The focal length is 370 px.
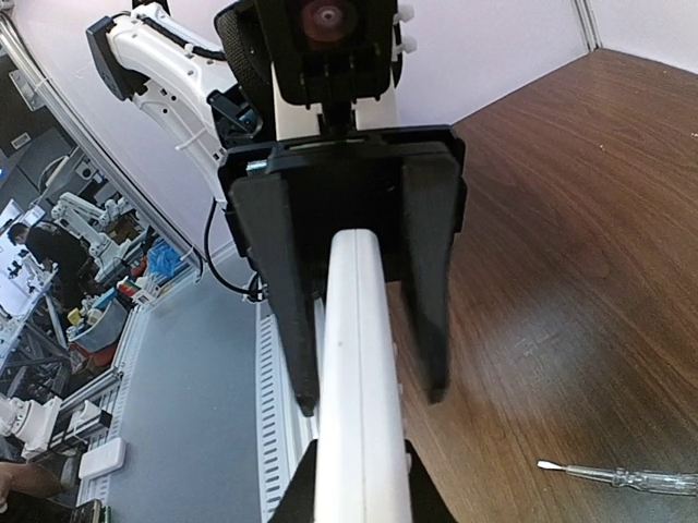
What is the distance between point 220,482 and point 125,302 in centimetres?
162.8

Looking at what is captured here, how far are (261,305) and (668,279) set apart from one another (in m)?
0.52

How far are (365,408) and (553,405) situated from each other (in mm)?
252

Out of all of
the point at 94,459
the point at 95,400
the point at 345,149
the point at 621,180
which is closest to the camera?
the point at 345,149

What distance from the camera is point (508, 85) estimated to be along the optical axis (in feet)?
2.14

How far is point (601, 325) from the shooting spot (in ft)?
0.87

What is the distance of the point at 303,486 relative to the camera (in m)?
0.07

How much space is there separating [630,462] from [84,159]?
103.0 centimetres

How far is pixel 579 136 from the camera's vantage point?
0.44 metres

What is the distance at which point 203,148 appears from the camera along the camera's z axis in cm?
40.3

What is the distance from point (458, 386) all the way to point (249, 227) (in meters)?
0.26

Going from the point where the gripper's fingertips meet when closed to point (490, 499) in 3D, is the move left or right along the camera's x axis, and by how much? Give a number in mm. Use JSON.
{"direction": "right", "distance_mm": 99}

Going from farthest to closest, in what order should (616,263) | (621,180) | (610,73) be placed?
(610,73)
(621,180)
(616,263)

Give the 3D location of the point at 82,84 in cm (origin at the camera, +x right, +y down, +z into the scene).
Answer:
(-50.8, -32.7, 50.8)

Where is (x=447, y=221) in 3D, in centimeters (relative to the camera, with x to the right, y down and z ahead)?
(3.0, -1.2, 11.7)

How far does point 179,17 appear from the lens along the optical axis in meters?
0.48

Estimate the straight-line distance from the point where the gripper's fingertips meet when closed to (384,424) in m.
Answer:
0.04

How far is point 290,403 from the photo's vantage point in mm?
381

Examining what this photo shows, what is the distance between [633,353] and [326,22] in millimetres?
308

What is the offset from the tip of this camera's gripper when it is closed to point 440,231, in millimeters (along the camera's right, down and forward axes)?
(26, -63, 24)

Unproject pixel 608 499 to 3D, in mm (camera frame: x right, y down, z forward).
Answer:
(174, 165, 174)

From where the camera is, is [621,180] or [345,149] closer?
[345,149]

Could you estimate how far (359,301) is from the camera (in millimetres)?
94

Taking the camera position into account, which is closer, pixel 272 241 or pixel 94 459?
pixel 272 241

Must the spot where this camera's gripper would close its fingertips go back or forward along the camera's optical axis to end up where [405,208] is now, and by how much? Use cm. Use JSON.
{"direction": "forward", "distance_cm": 2.9}

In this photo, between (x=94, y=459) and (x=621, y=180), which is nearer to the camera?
(x=621, y=180)

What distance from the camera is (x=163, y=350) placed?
61.0 centimetres
